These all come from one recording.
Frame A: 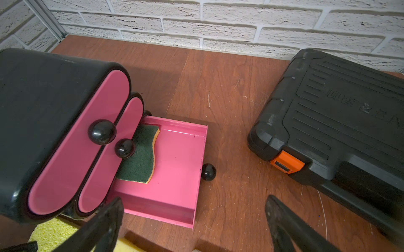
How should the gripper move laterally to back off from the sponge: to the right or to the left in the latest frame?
right
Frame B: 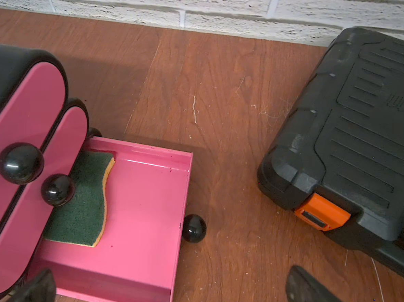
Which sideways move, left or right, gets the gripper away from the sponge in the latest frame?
right
